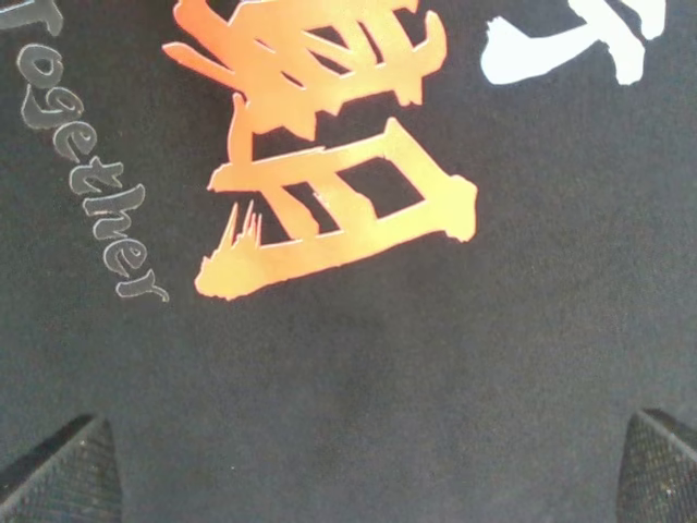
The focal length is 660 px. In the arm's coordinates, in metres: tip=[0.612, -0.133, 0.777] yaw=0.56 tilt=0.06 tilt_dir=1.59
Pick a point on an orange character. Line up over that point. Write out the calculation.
Orange character: pixel (328, 208)
Where the gripper would land: (344, 293)
Gap right in the image ≈ -0.005 m
Gap up in the image ≈ 0.023 m
Image right, in the arm's axes = (cos(yaw), sin(yaw)) = (cos(0.56), sin(0.56)) = (0.847, 0.531)
Image up, in the arm's axes = (-sin(yaw), cos(yaw)) = (-0.531, 0.847)
Move = gap right · image right + gap up · image up = -0.005 · (0.847, 0.531) + 0.023 · (-0.531, 0.847) = (-0.016, 0.017) m
New position = tip + move = (0.612, -0.133) + (-0.016, 0.017) = (0.596, -0.116) m
Length of the move = √((-0.016)² + 0.017²) = 0.023 m
Lined up to begin with (within 0.02 m)? 0.023 ≥ 0.02, so no
